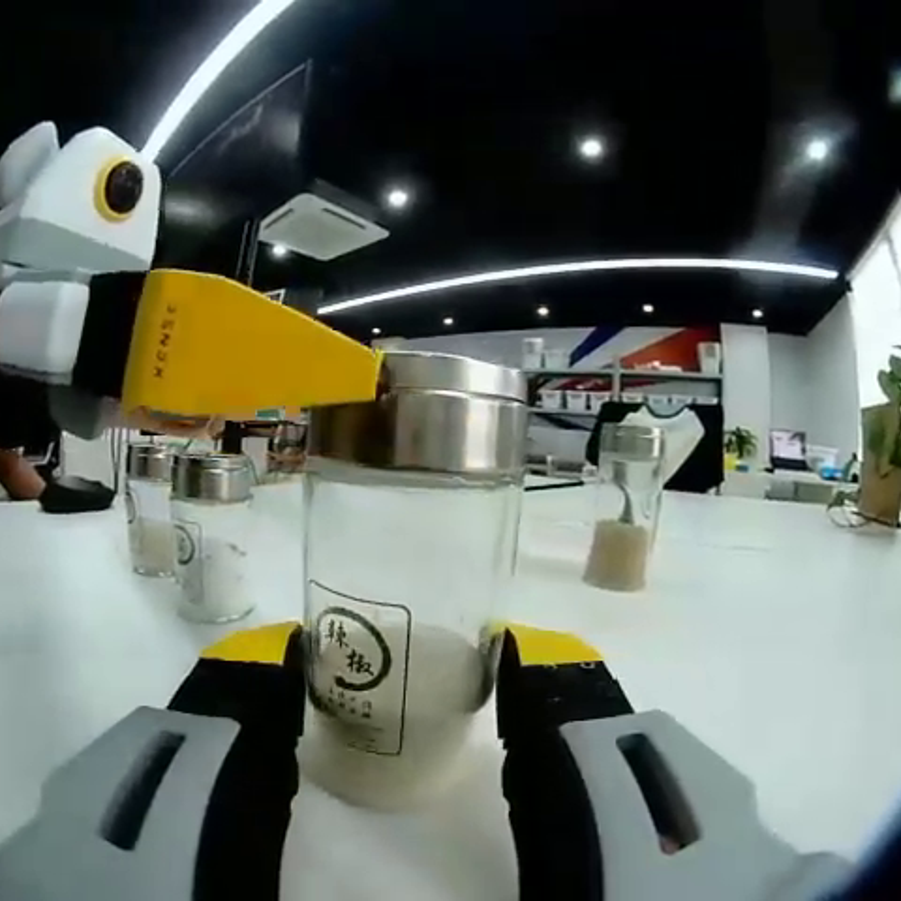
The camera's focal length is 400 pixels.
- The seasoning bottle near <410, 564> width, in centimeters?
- Just about 5.2 centimeters.
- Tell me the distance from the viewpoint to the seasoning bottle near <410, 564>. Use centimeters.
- Roughly 8.0 centimeters from the viewpoint.
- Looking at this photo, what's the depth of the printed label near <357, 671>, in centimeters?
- Its depth is about 8.3 centimeters.
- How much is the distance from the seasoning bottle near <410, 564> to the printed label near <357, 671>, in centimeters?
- Somewhere around 3.1 centimeters.
